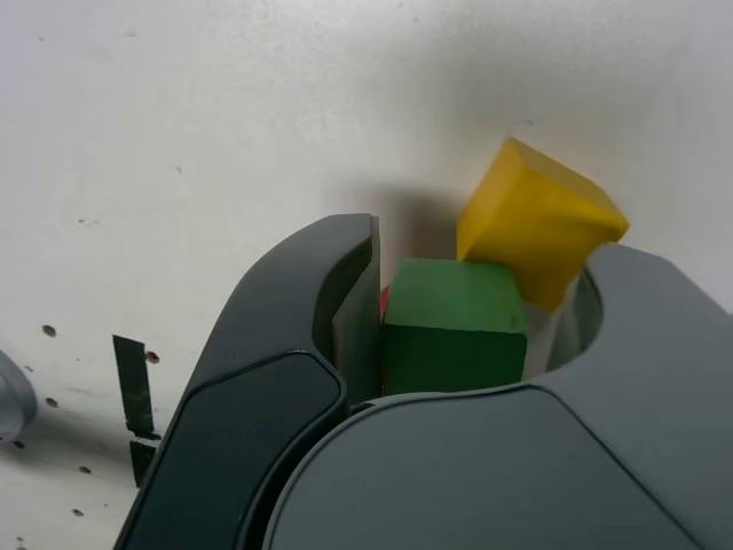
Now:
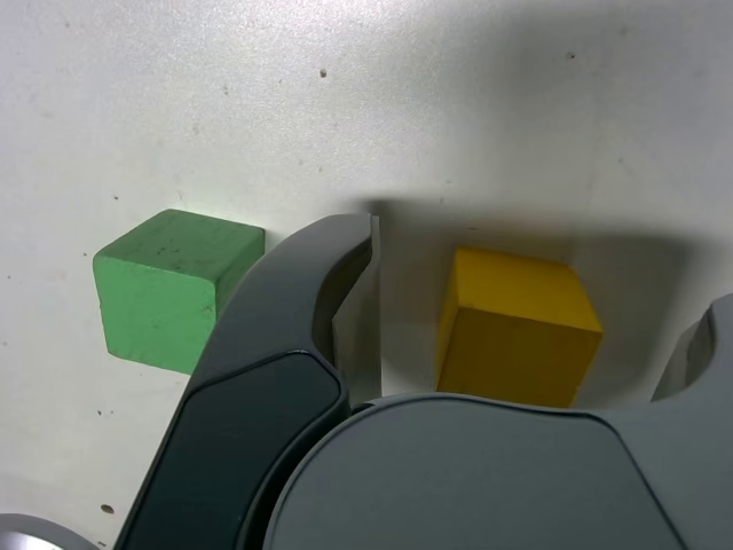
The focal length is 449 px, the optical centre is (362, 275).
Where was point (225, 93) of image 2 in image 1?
out of view
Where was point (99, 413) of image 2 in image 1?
[80, 222]
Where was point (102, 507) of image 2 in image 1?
[44, 328]
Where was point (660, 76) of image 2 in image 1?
out of view
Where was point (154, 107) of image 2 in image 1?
out of view
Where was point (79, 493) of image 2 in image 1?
[23, 309]
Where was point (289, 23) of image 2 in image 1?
out of view
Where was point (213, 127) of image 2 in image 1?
out of view
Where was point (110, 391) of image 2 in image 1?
[103, 200]
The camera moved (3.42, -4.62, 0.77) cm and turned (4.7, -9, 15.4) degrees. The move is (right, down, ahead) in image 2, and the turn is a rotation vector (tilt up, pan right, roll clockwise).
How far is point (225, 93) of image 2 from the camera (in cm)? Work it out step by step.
Same point in image 1: out of view, so can't triangulate
Depth by eye ≈ 14.1 cm
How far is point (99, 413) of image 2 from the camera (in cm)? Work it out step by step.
Same point in image 1: (80, 222)
Lens distortion: small
With the camera's turn undone = (80, 222) rotated by (-4.7, 9, -15.4) degrees = (171, 323)
Parallax in y = 323 − 413 = -90 px
Pixels from centre = 323 − 275 = 48 px
Depth = (focal length × move down − pixels from centre × move ahead) ÷ parallax = (449 × (-4.62) − 48 × 0.77) ÷ (-90) = (-2074.38 − 36.96) ÷ (-90) = -2111.34 ÷ (-90) = 23.5 cm
